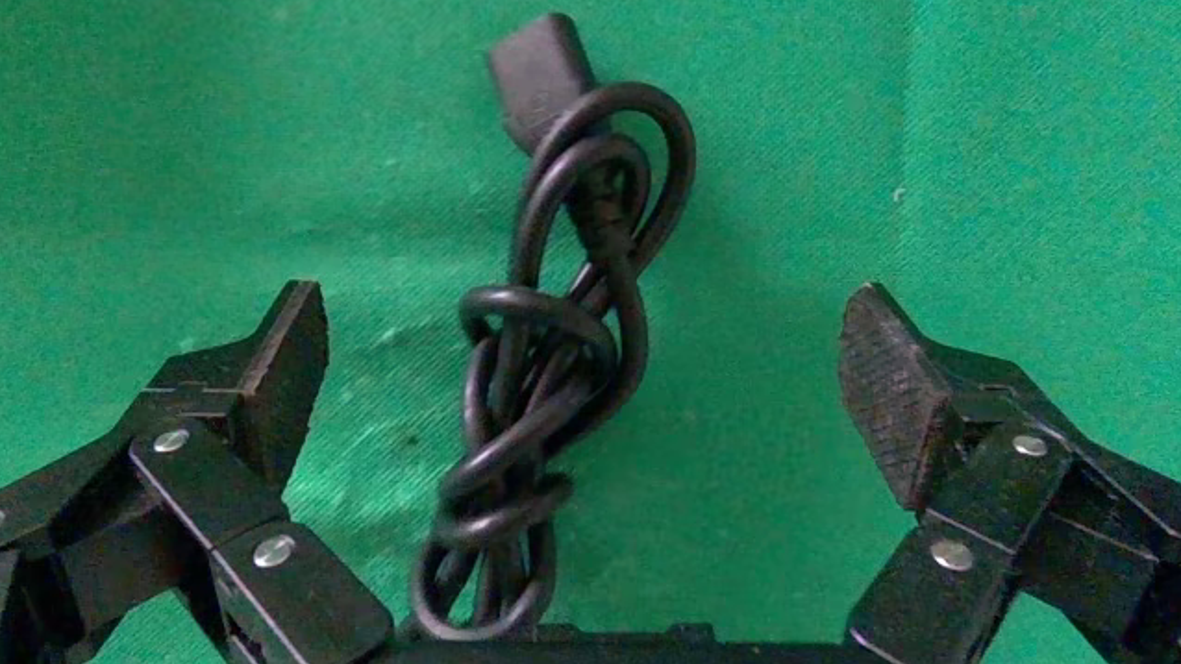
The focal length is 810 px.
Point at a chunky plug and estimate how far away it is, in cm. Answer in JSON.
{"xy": [541, 74], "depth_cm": 18.9}
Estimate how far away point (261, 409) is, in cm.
12.2
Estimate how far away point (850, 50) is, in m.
0.209
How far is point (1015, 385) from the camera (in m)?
0.123
